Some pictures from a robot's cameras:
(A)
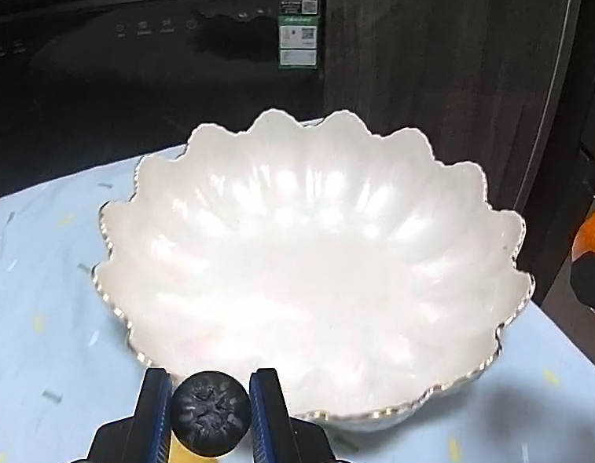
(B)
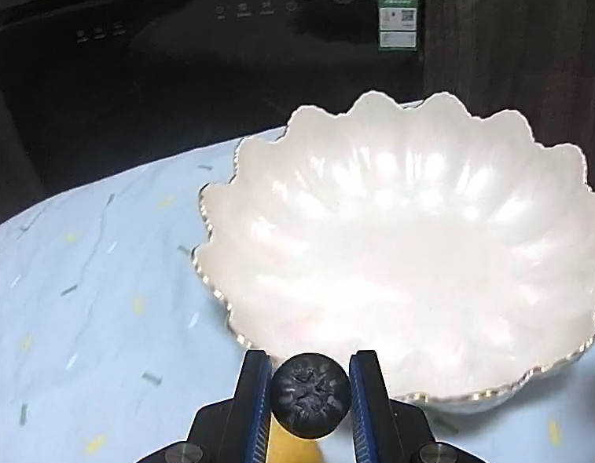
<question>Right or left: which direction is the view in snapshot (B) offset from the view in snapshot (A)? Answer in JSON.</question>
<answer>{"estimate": "left"}</answer>
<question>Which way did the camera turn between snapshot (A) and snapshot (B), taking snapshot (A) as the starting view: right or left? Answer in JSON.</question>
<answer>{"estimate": "left"}</answer>
